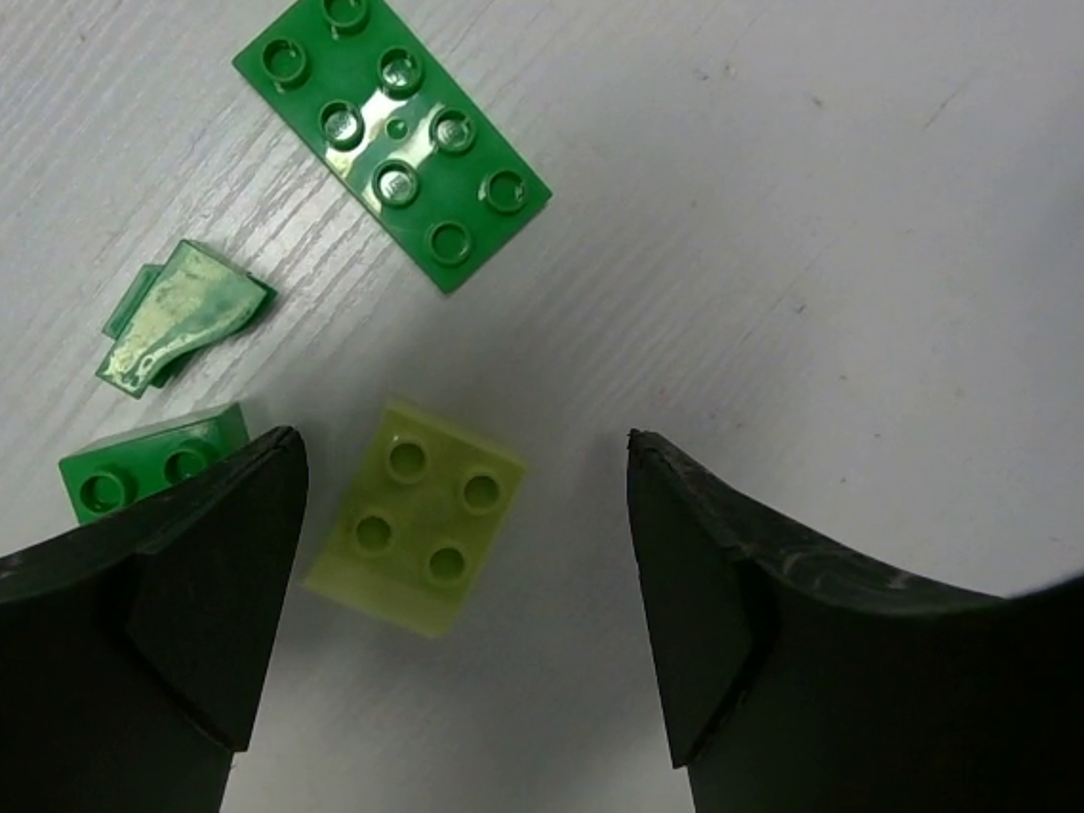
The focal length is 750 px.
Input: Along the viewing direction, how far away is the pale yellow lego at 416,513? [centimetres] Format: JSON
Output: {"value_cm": 15.1}
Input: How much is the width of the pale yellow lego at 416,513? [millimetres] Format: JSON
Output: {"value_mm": 31}
